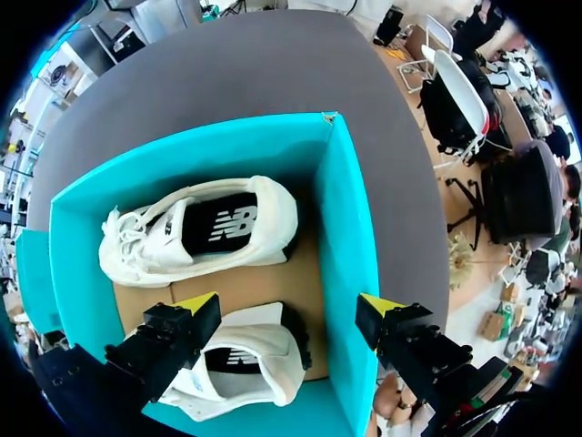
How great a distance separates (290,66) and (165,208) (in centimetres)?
33.7

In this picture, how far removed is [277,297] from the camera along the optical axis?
229mm

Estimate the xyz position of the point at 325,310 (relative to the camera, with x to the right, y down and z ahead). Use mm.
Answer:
(46, 113, 228)

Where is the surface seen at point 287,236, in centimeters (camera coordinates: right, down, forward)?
(-0.1, 1.0, 15.1)

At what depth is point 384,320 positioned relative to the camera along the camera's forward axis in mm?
69

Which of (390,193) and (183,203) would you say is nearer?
(183,203)

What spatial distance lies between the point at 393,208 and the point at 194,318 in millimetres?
274

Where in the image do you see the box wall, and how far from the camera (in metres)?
(350, 274), 0.131 metres

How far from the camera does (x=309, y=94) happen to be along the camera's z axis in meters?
0.272

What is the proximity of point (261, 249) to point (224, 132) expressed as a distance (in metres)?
0.087

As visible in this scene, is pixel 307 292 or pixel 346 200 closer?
pixel 346 200

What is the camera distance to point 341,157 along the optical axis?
0.384 ft

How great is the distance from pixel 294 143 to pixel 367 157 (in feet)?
0.559

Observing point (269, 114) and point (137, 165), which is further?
point (269, 114)

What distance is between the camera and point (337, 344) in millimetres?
171

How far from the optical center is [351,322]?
13.3 centimetres

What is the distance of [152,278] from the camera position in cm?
14.5

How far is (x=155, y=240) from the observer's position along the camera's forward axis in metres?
0.139
